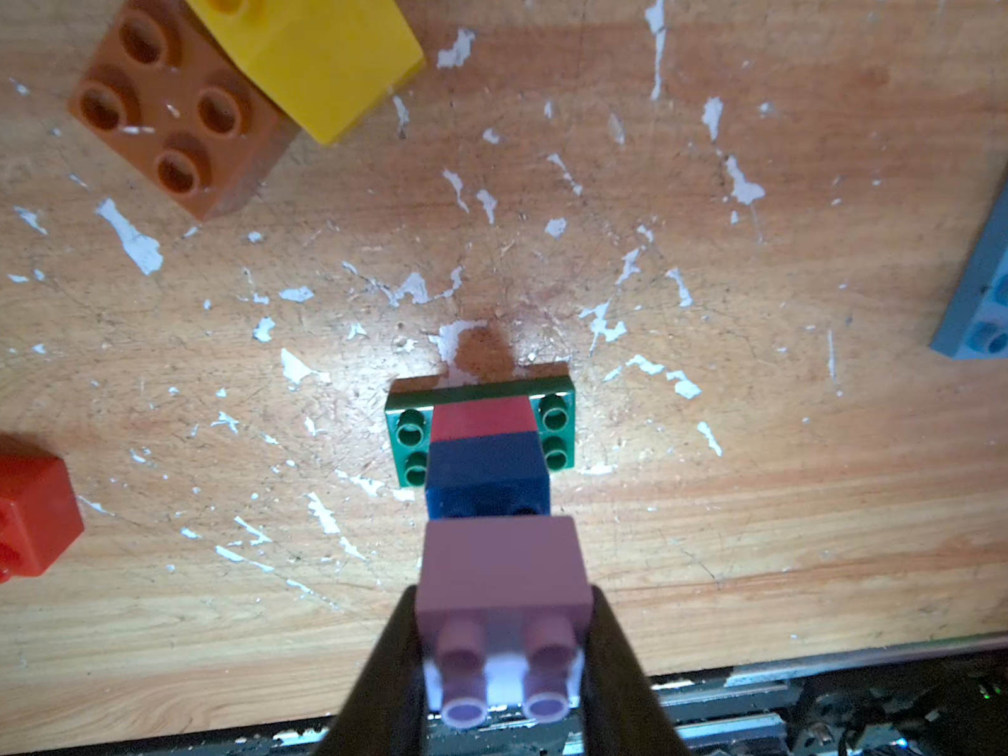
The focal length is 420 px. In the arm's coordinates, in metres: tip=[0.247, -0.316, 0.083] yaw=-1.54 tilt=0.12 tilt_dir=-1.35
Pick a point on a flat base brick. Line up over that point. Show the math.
Flat base brick: pixel (554, 424)
Spot straight below the gripper: (497, 605)
Gap right in the image ≈ 0.025 m
Gap up in the image ≈ 0.009 m
Image right, in the arm's axes = (cos(yaw), sin(yaw)) = (cos(-1.54), sin(-1.54)) = (0.031, -1.000)
Image up, in the arm's axes = (-sin(yaw), cos(yaw)) = (1.000, 0.031)
Move = gap right × image right + gap up × image up = 0.025 × (0.031, -1.000) + 0.009 × (1.000, 0.031) = (0.010, -0.025) m
Goal = tip + move = (0.247, -0.316) + (0.010, -0.025) = (0.257, -0.341) m
Distance to move = √(0.010² + (-0.025)²) = 0.027 m
Lined up before moving (within 0.02 m)? 0.027 ≥ 0.02, so no
